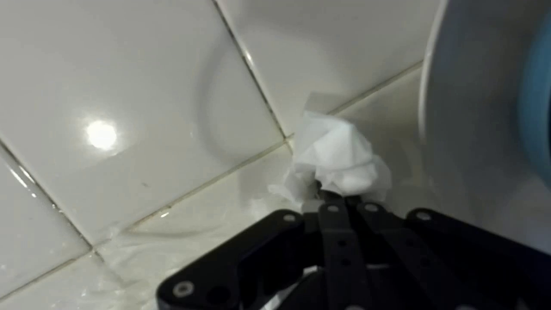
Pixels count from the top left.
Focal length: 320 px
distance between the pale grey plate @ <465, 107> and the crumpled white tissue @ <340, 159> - 7.7 centimetres
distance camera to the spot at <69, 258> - 15.9 centimetres
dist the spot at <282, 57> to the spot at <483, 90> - 10.9 centimetres
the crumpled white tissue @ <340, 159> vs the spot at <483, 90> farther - the spot at <483, 90>
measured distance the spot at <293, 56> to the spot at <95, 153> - 10.4 centimetres
